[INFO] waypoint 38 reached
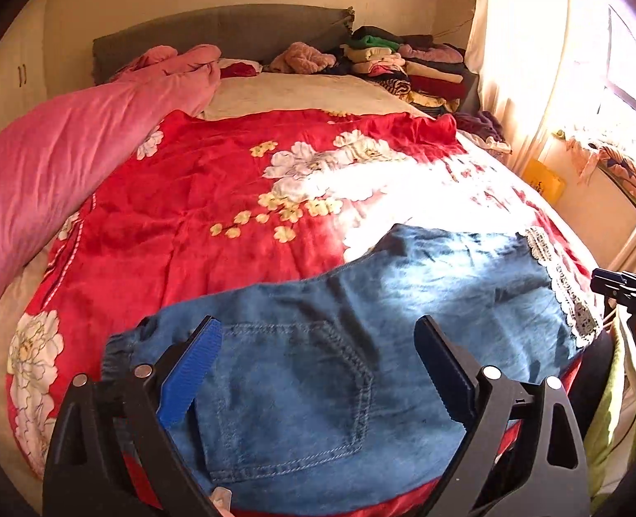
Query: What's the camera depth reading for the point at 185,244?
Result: 25 cm
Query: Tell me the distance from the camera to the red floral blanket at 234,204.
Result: 29 cm
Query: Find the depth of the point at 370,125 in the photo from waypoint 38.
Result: 48 cm
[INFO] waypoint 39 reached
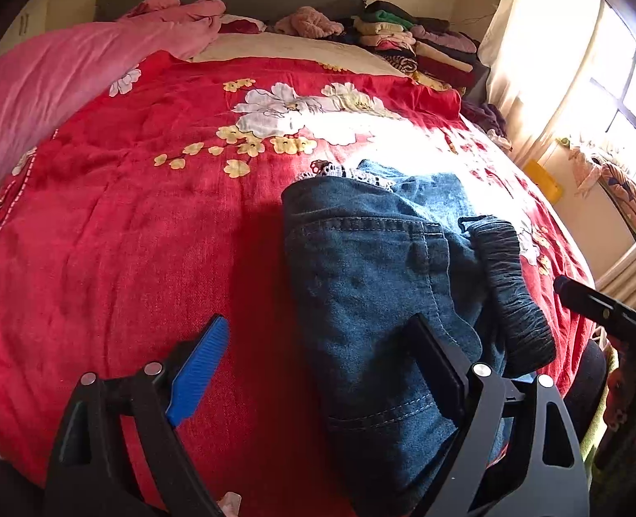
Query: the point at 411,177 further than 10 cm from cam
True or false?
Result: true
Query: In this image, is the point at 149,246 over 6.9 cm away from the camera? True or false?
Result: true
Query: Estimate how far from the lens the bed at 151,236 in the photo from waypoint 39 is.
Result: 14 cm
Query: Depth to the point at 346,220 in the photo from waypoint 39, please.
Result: 13 cm
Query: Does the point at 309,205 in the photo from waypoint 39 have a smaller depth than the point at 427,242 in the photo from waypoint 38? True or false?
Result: true
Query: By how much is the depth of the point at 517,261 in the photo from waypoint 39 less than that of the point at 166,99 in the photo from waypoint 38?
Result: 35 cm
